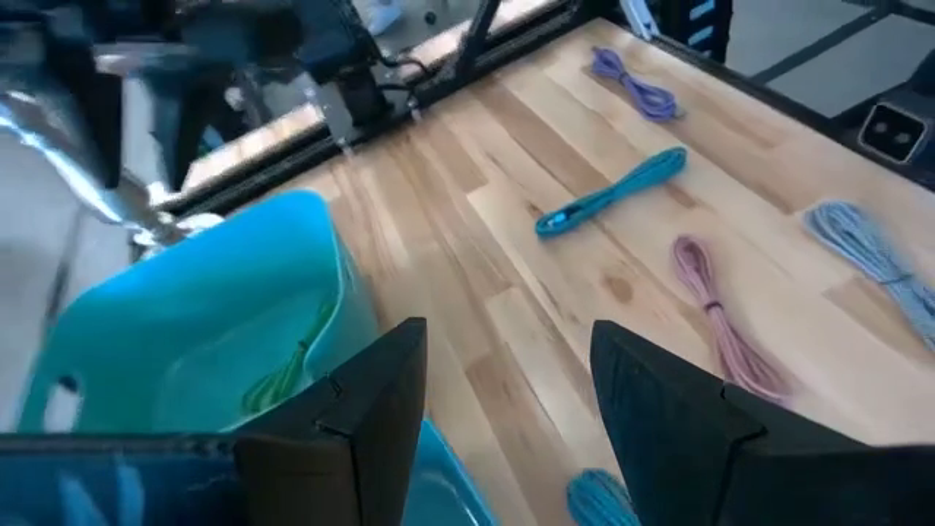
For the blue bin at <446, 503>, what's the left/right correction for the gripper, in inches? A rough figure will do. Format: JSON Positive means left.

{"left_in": 1}

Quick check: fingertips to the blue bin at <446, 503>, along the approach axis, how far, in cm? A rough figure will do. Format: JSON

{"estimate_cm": 17}

